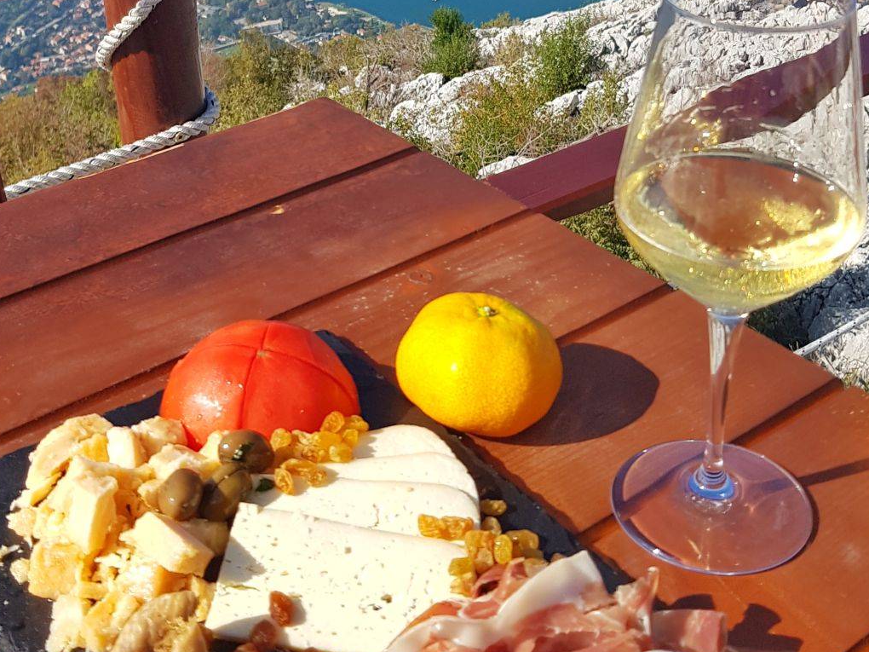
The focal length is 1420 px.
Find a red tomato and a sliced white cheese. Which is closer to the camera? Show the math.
Red tomato: pixel (256, 381), depth ≈ 51.2 cm
Sliced white cheese: pixel (326, 579), depth ≈ 43.4 cm
Compare the depths: 43.4 < 51.2
Closer to the camera: sliced white cheese
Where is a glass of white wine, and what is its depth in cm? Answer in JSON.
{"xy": [739, 225], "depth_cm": 46.5}
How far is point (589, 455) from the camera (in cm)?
53.0
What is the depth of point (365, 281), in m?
0.638
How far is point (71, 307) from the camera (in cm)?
62.6
